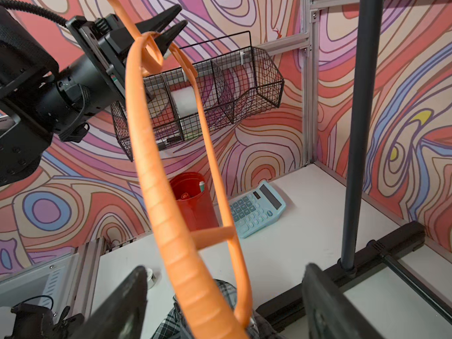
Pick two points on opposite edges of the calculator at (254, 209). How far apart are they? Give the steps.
Physical span: about 11.1 cm
Endpoints: (244, 194), (266, 226)
Span in pixels = sqrt((266 - 244)^2 + (226 - 194)^2) = 39 px
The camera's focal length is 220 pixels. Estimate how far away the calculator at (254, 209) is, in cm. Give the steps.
Distance = focal length * physical span / span in pixels = 220 * 11.1 / 39 = 62.6 cm
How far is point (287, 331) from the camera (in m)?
0.389
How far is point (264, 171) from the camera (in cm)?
78.3
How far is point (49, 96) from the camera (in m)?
0.249
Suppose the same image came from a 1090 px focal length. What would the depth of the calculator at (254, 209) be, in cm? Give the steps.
Distance = focal length * physical span / span in pixels = 1090 * 11.1 / 39 = 310.2 cm
